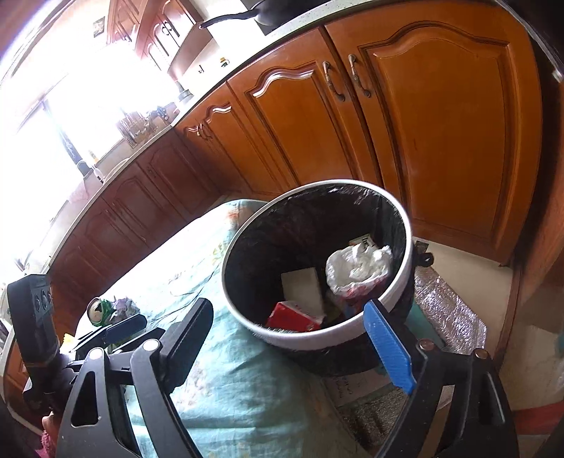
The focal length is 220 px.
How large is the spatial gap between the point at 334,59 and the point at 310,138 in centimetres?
29.9

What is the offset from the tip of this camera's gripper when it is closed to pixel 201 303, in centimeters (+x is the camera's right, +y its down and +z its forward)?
(-4.7, -0.3, -2.2)

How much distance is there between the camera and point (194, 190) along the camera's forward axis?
4.997ft

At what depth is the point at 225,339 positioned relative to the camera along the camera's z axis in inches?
8.18

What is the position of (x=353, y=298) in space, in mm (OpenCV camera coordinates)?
(71, 61, 217)

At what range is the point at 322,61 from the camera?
0.38m

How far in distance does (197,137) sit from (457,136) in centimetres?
130.9

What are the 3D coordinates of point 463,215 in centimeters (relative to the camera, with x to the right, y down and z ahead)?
(48.8, -7.2, 45.3)

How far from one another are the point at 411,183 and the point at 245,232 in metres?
0.49

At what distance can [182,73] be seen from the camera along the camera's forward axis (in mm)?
1483

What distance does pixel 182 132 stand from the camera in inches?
48.47

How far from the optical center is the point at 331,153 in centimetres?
63.9

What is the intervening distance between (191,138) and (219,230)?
1.20m

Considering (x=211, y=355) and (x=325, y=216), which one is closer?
(x=211, y=355)

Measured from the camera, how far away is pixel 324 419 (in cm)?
18.2

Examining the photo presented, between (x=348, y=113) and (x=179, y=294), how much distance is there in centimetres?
55.2

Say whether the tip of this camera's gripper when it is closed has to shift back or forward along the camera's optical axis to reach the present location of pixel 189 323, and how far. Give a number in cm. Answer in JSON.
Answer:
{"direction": "back", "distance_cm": 4.0}

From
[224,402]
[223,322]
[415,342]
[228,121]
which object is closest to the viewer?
[415,342]

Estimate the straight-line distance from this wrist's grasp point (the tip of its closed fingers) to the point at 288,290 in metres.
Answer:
0.16

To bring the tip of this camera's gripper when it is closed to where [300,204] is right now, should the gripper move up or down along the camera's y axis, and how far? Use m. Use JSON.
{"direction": "up", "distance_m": 0.086}

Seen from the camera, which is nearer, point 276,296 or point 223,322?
point 223,322

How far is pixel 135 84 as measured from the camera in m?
1.32

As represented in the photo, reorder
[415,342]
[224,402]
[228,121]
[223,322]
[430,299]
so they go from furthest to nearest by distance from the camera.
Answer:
1. [228,121]
2. [430,299]
3. [223,322]
4. [224,402]
5. [415,342]

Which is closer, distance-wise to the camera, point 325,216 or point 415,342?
point 415,342

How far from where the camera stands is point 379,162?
0.55m

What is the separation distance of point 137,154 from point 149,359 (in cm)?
161.4

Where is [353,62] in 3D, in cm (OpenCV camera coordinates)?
(14.6, -39.5, 34.0)
